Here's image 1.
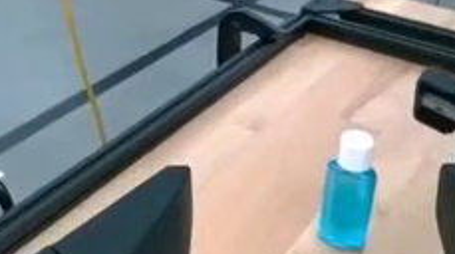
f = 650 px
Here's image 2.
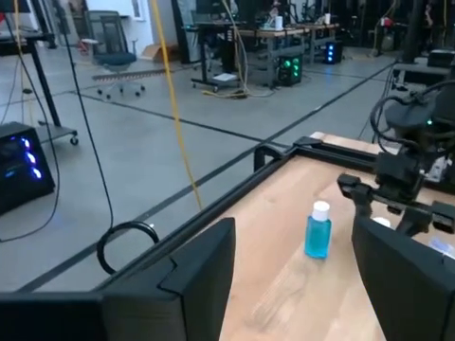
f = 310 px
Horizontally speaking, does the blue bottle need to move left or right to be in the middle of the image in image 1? Left
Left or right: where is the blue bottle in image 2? Right
